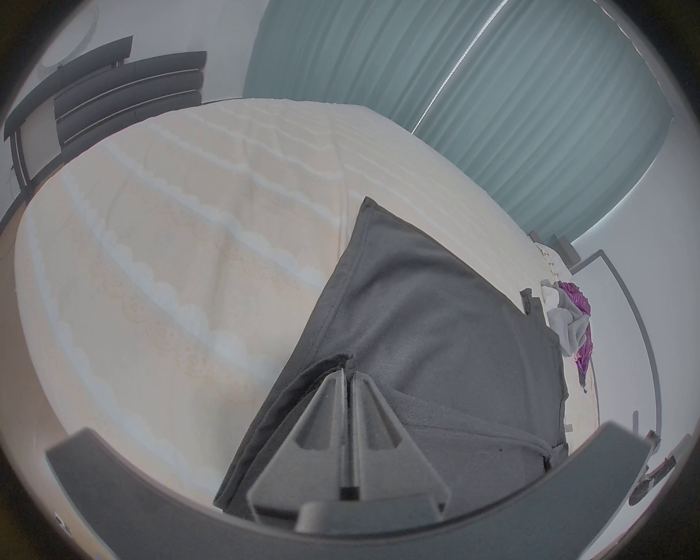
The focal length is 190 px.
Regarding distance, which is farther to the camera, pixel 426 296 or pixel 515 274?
pixel 515 274

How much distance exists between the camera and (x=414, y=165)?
45.9 centimetres

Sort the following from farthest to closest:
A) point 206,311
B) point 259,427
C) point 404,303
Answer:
point 404,303, point 206,311, point 259,427

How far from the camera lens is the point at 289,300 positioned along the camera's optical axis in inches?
5.20

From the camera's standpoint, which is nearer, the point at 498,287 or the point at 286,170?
the point at 286,170

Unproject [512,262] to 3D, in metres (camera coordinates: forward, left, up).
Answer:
(0.427, -0.454, 0.048)

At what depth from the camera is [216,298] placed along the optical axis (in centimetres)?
10.9

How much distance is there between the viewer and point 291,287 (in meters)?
0.14

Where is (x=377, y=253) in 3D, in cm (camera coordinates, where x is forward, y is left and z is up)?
(18.0, -2.7, 2.5)

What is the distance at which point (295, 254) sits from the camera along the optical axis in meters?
0.15

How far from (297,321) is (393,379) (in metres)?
0.08

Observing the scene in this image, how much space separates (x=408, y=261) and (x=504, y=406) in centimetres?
21.6

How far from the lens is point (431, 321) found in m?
0.17

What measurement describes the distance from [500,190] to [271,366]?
1744mm

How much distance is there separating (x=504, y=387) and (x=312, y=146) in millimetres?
455

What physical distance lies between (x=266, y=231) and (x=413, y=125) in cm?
148.4

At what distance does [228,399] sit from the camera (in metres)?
0.09

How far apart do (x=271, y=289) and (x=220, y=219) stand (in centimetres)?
8.0

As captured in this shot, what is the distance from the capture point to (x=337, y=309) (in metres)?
0.14

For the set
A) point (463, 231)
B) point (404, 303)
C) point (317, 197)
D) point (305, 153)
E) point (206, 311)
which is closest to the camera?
point (206, 311)

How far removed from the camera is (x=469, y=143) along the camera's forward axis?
100.8 centimetres

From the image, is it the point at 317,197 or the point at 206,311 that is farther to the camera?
the point at 317,197

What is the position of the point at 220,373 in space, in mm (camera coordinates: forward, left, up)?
(90, 75, -55)
